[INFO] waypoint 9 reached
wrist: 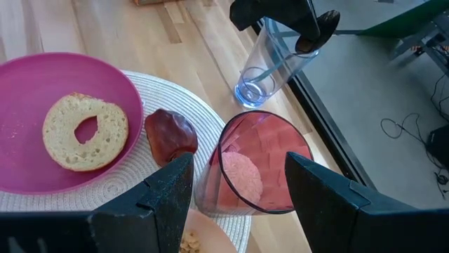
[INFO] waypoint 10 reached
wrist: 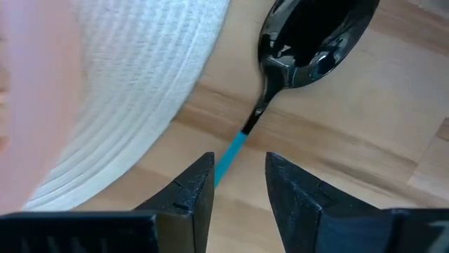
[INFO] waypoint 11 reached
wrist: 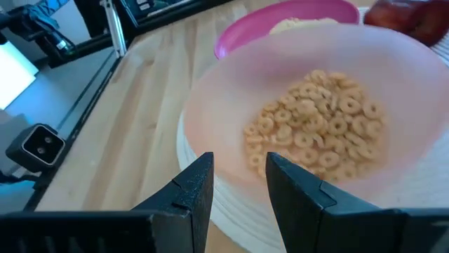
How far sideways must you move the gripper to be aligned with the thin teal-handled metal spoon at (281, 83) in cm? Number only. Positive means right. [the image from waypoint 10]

2.0

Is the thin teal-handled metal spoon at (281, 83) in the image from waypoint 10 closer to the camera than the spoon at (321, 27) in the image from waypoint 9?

Yes

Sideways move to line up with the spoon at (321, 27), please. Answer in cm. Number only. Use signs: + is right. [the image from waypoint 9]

10.2

